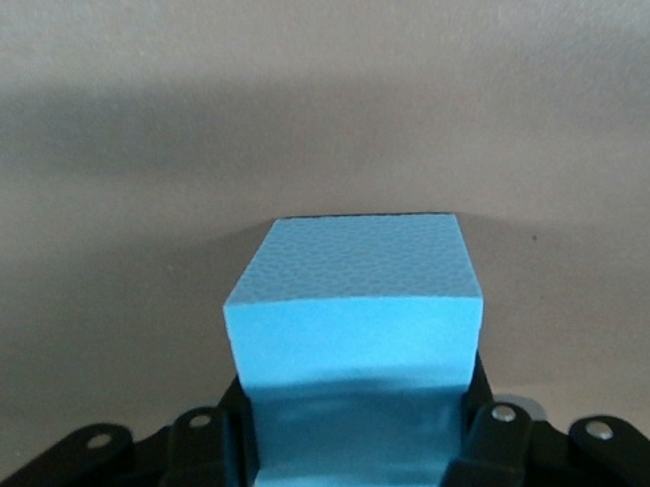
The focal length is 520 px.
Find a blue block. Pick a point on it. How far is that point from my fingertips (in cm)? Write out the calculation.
Where the fingertips would meet: pixel (365, 368), depth ~ 16.4 cm
Blue block: pixel (353, 312), depth ~ 11.9 cm
Forward = object depth - fingertip depth = 11.9 - 16.4 = -4.5 cm
Right of the fingertips ~ 0.0 cm
Down from the fingertips ~ -2.9 cm
Total distance = sqrt(forward**2 + right**2 + down**2) = sqrt((-4.5)**2 + 0.0**2 + (-2.9)**2) = 5.4 cm
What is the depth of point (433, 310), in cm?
12.0
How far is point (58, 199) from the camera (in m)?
0.173
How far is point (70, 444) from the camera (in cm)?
10.5
